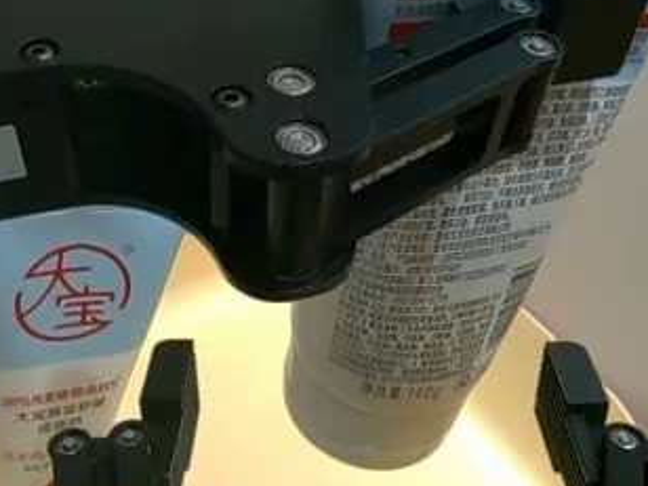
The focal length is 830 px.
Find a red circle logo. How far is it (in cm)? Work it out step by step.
Location: (70, 297)
Edge pixels: (17, 293), (129, 293)
Size in pixels = 129 - 17 = 112 px
Physical size ~ 3.6 cm
Distance = focal length * physical size / size in pixels = 830 * 3.6 / 112 = 26.7 cm
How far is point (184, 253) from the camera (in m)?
0.447
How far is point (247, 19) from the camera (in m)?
0.115
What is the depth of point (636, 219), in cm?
37.9
